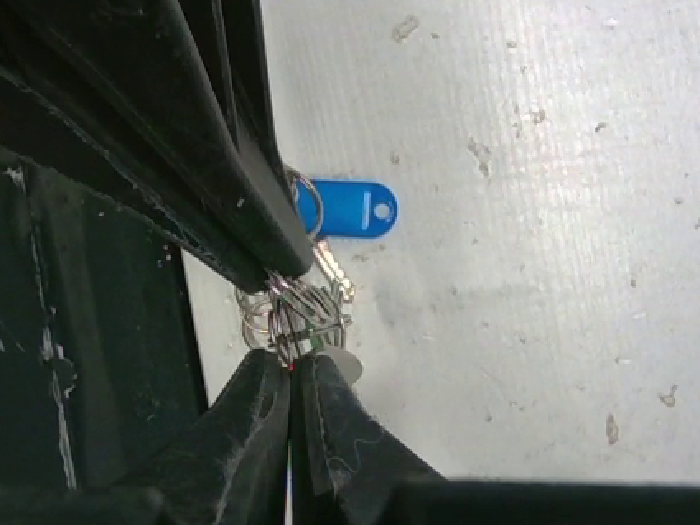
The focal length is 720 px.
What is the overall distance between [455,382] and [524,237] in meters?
0.062

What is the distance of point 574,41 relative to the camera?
0.279 metres

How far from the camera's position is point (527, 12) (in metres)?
0.282

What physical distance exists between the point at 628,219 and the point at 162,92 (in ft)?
0.696

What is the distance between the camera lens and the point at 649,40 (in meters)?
0.276

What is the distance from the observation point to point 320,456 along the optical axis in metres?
0.089

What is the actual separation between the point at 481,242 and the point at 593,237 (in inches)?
1.63

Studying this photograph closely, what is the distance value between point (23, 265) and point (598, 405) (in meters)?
0.246

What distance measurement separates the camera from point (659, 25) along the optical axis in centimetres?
27.6

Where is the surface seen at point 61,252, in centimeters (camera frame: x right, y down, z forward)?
(-12.6, -0.4, 30.5)

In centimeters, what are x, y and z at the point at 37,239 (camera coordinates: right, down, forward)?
(-13.8, -1.0, 30.7)

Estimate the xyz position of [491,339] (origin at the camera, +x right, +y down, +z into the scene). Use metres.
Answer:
(0.054, 0.030, 0.281)

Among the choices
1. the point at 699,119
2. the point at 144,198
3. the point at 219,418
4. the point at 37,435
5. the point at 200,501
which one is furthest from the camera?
the point at 37,435

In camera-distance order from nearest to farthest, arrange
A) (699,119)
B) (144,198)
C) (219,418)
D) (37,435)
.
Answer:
(219,418) < (144,198) < (699,119) < (37,435)

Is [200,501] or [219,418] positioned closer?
[200,501]

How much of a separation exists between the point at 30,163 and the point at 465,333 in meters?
0.200

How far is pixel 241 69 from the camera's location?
6.05 inches

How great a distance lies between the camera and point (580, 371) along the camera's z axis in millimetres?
277

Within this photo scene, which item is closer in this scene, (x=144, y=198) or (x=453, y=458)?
(x=144, y=198)

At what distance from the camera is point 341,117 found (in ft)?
0.953

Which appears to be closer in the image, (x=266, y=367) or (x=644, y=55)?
(x=266, y=367)

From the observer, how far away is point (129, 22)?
0.101m

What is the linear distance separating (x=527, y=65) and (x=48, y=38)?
8.58 inches
